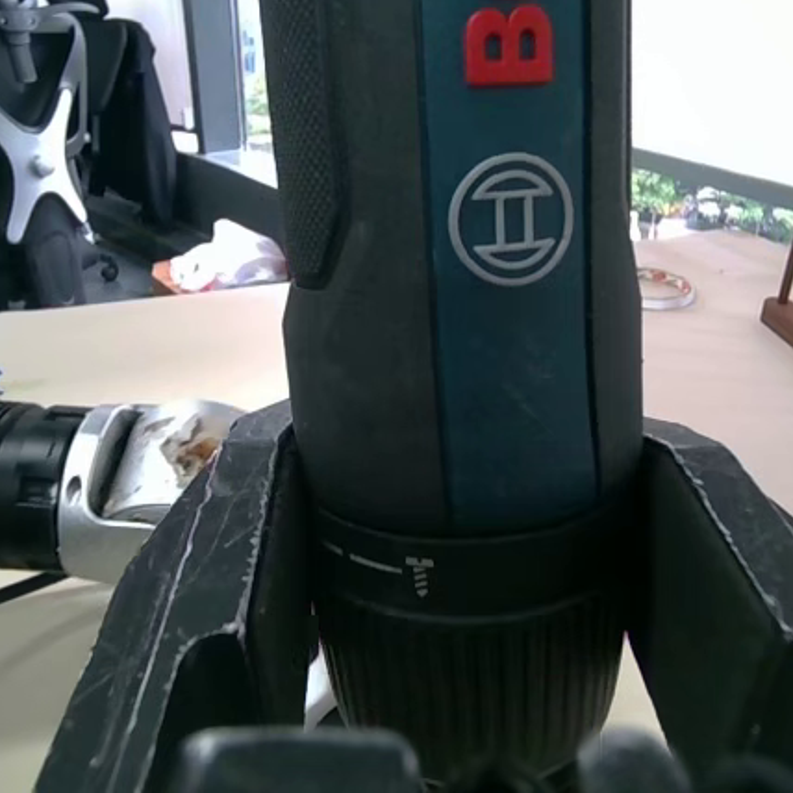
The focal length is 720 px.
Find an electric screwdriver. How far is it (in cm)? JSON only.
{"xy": [447, 41], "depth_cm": 6.1}
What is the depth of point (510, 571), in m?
0.072
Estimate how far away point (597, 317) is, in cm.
6.8
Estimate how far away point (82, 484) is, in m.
0.222
